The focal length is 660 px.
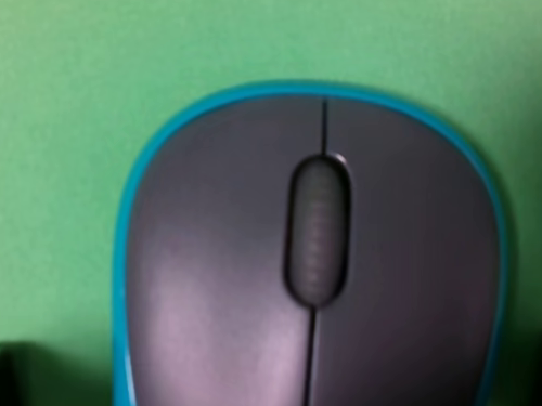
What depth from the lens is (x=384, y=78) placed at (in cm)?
11.3

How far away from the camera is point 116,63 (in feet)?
0.36

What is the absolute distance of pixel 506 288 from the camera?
0.12 meters

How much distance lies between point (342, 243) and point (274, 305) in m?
0.01

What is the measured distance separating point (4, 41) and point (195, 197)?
4.5cm

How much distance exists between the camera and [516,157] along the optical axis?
11.5 cm

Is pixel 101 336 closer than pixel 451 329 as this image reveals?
No

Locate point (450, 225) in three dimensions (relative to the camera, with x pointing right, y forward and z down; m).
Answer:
(0.025, 0.094, 0.003)

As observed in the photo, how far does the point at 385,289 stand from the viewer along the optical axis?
91 millimetres

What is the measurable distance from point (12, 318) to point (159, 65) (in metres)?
0.05

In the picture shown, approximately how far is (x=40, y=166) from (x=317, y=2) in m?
0.06

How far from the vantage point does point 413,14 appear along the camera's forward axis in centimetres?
11.0

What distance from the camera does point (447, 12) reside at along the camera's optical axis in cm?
11.1

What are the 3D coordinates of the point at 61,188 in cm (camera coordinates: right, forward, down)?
(-3.7, 11.6, -0.2)

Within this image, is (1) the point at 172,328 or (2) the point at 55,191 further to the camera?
(2) the point at 55,191

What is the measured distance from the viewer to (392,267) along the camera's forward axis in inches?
3.59

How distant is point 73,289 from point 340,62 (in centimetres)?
6.3

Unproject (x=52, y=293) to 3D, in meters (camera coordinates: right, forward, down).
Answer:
(-0.040, 0.120, 0.017)

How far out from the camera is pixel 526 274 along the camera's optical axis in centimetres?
11.9

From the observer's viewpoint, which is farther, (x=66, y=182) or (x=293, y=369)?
(x=66, y=182)

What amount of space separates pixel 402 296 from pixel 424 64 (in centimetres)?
4.3
